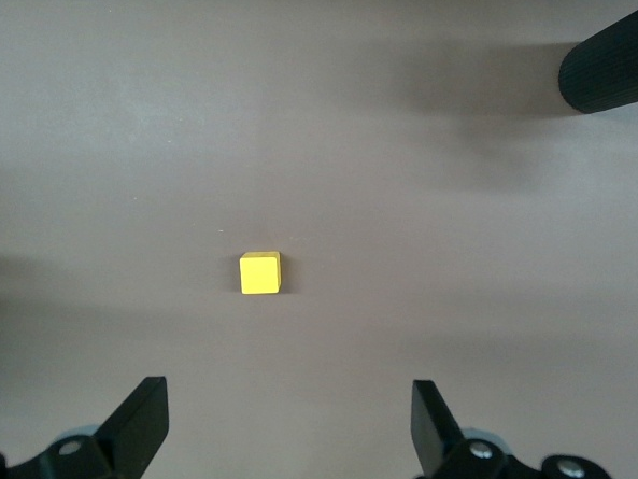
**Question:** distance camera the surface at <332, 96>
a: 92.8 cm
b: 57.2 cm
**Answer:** b

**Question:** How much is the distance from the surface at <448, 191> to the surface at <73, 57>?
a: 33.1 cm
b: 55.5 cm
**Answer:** b

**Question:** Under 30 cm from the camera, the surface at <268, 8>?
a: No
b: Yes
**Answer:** a

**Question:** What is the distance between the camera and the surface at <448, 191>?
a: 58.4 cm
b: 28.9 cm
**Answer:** a

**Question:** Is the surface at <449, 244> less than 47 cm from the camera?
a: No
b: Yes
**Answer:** a

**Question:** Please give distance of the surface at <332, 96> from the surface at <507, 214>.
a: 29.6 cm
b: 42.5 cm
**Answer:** a

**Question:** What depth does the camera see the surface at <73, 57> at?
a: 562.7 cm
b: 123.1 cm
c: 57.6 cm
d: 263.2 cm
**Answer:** c

